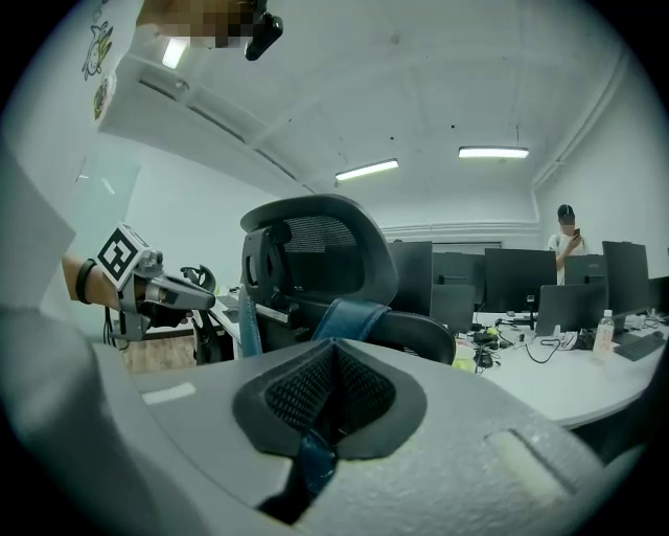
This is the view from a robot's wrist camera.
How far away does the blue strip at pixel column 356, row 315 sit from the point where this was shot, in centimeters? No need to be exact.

19

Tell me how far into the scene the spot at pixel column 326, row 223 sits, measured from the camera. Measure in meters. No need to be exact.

0.22

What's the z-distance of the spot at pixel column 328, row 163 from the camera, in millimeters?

3007

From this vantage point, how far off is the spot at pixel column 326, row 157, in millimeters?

2826

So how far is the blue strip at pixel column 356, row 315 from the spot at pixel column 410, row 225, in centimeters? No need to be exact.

342

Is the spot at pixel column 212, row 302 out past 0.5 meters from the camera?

nope

